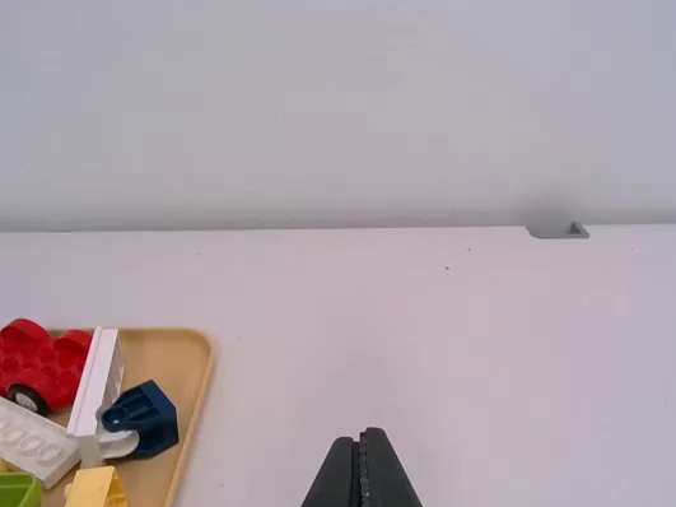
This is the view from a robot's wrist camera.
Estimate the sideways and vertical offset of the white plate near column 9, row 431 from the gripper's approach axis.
It's 215 mm left and 145 mm down in the gripper's frame.
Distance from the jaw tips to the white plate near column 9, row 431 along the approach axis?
162 mm.
